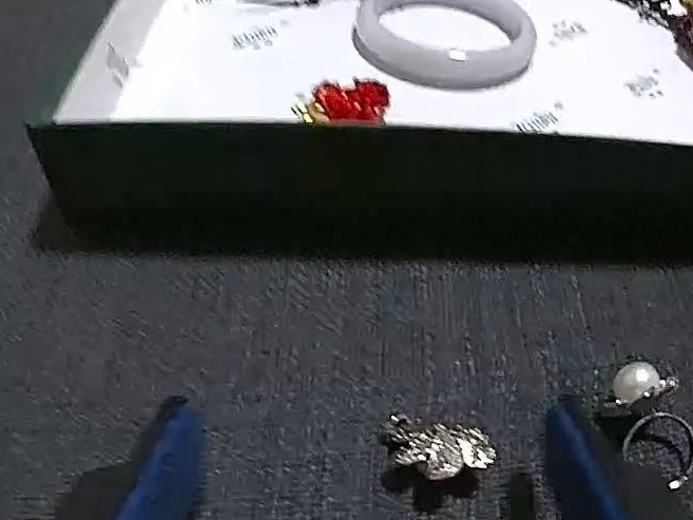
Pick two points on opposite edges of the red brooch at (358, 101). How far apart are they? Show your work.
Actual size ≈ 2.5 cm
Edge pixels: (308, 101), (389, 101)
Size in the image = 389 - 308 = 81 px
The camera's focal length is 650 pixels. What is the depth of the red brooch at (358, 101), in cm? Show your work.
Distance from the camera = focal length * actual size / size in the image = 650 * 2.5 / 81 = 20.1 cm
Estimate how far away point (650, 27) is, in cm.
26.3
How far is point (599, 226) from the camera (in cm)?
17.3
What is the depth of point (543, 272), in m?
0.168
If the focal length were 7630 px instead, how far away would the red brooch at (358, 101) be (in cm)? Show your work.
Distance from the camera = focal length * actual size / size in the image = 7630 * 2.5 / 81 = 235.5 cm
